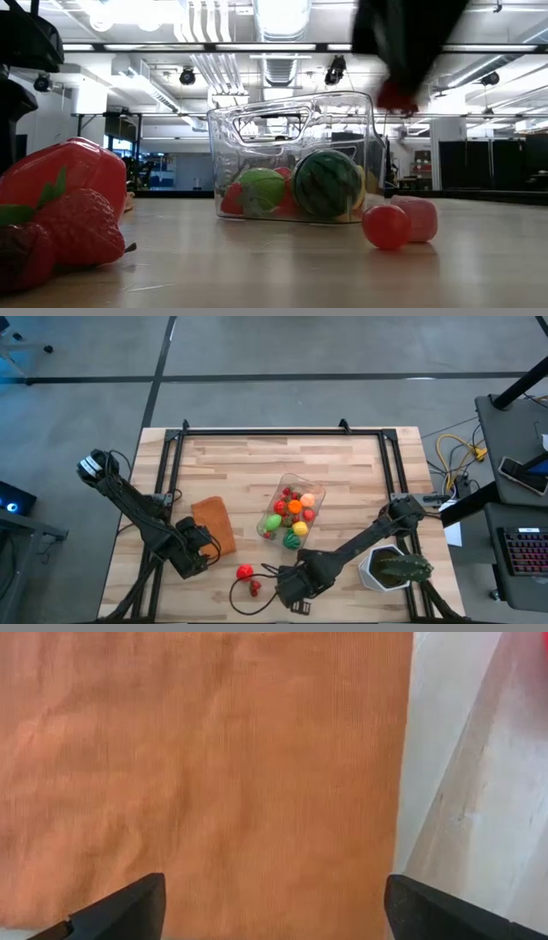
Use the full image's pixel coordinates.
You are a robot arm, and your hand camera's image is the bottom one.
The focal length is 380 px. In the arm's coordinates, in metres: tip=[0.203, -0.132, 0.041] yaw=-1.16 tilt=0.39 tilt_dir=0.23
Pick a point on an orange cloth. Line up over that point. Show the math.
Orange cloth: at (136, 775)
Going straight down, the gripper lands at: (263, 878)
Gap right in the picture ≈ -0.049 m
Gap up in the picture ≈ 0.040 m
Picture right, in the arm's axes = (cos(yaw), sin(yaw)) = (cos(-1.16), sin(-1.16)) = (0.399, -0.917)
Picture up, in the arm's axes = (-sin(yaw), cos(yaw)) = (0.917, 0.399)
Move = gap right × picture right + gap up × picture up = -0.049 × (0.399, -0.917) + 0.040 × (0.917, 0.399) = (0.017, 0.061) m
Goal = tip + move = (0.203, -0.132) + (0.017, 0.061) = (0.220, -0.071) m
Distance to move = √(0.017² + 0.061²) = 0.063 m
Lined up before moving (within 0.02 m)? 0.063 ≥ 0.02, so no
